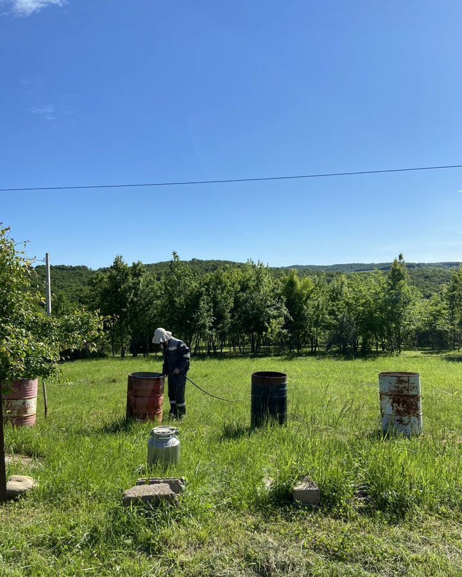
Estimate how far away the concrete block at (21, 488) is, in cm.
384.1
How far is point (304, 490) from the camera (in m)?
3.562
